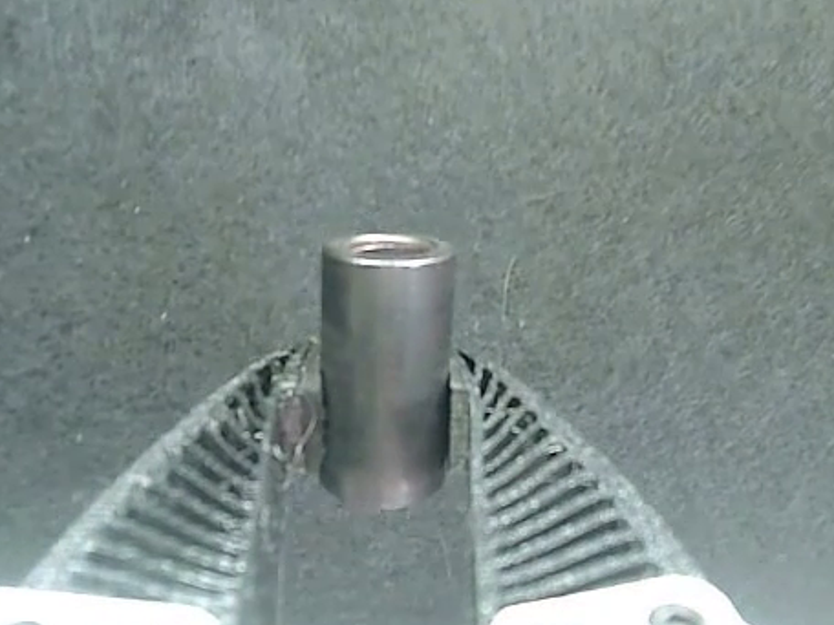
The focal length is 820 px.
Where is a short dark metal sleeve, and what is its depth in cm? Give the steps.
Position in the image: (388, 333)
Opposite edges: (321, 372), (447, 375)
Size in pixels = sqrt((447 - 321)^2 + (375 - 372)^2) = 126 px
Real size: about 1.8 cm
Distance = focal length * real size / size in pixels = 820 * 1.8 / 126 = 11.7 cm
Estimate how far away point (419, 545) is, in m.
0.152
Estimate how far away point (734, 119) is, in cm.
19.7
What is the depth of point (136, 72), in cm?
15.8
